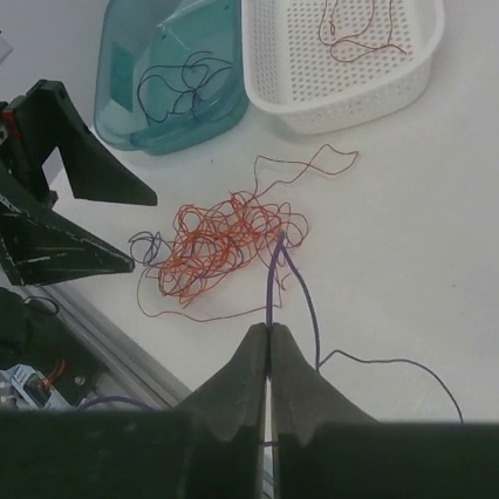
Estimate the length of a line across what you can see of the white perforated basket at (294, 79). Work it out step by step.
Physical span ≈ 22.7 cm
Opposite edges: (244, 66), (430, 66)
Span in the image = 430 − 244 = 186 px
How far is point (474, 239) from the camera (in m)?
0.485
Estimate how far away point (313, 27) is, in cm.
67.4
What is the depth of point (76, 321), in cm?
66.0
